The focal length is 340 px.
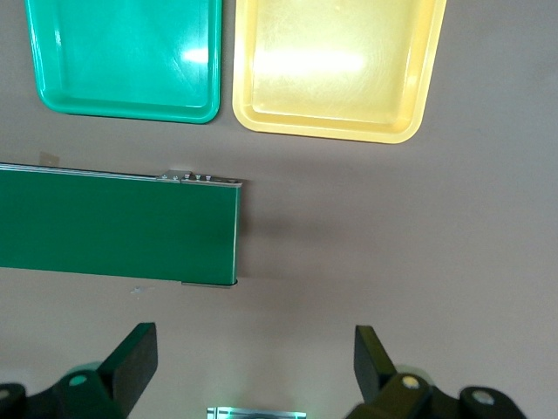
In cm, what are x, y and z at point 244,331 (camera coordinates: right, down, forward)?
(-6.6, 21.7, 60.9)

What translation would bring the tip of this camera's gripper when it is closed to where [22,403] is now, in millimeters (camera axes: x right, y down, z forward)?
(-66, -3, -64)

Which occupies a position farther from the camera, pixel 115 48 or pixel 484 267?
pixel 484 267

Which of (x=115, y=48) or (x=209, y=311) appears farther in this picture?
(x=209, y=311)

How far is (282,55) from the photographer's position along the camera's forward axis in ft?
1.535

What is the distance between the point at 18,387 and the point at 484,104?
1.884 ft

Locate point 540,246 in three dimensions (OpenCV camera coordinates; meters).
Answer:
(0.429, 0.059, 0.552)

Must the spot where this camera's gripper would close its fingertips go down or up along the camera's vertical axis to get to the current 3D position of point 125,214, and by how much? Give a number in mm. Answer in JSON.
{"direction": "up", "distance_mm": 55}

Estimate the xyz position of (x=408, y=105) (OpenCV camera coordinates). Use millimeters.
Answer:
(179, -149, 474)

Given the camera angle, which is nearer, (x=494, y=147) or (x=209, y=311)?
(x=494, y=147)

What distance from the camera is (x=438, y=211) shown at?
0.535m

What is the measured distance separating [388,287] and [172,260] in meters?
0.359

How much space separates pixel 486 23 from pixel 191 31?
0.401 metres

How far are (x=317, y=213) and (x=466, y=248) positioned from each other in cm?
25.4

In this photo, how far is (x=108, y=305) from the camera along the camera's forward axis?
596 millimetres

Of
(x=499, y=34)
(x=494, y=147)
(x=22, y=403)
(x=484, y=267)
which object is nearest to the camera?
(x=22, y=403)

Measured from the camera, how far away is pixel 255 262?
1.858 ft

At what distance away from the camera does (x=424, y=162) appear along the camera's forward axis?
0.512 meters

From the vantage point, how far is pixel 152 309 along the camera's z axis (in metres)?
0.597

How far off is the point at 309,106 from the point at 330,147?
0.066 metres

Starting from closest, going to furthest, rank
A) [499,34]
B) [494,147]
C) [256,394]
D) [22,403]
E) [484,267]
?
[22,403] < [499,34] < [494,147] < [484,267] < [256,394]

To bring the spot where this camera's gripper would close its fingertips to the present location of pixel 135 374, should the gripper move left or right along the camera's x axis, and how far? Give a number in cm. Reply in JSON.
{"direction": "left", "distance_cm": 4.5}

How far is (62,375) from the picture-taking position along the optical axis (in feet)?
2.121

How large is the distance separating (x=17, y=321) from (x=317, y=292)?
1.793 ft

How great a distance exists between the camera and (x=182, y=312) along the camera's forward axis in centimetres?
59.9

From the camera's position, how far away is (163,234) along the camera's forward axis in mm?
479

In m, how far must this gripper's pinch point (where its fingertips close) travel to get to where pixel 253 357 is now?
0.511
